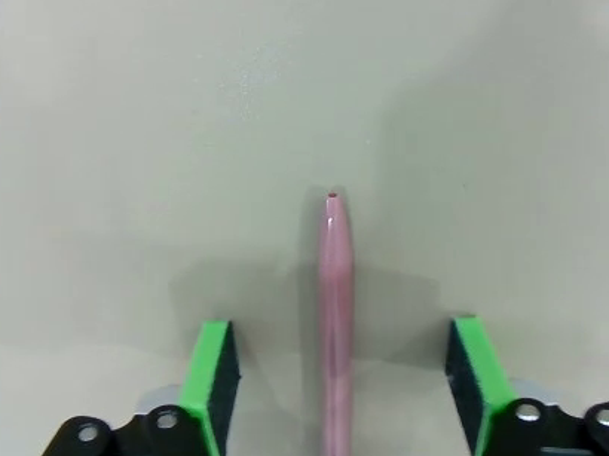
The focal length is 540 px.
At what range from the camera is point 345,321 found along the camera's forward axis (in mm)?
150

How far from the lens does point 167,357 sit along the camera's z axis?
0.17 metres

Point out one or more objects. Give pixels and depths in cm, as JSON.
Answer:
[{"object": "pinkish-red pen", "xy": [334, 340], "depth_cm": 15.3}]

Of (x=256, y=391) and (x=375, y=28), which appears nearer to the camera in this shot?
(x=375, y=28)

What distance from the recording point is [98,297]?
0.16 metres

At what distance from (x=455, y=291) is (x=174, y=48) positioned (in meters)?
0.10

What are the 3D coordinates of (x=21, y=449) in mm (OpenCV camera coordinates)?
(-130, 103, 210)

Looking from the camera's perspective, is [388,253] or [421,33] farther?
[388,253]

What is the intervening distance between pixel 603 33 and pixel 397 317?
95mm

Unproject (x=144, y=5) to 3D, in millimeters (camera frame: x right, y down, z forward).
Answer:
(-39, -53, 118)

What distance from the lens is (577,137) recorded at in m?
0.12

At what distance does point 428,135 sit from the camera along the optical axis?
0.13 metres

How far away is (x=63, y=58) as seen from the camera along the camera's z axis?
0.13m

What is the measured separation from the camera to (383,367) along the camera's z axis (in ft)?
0.53

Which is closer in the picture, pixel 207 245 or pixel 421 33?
pixel 421 33

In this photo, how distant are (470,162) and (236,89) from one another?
0.06 m

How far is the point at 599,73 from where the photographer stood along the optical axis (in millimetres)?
114
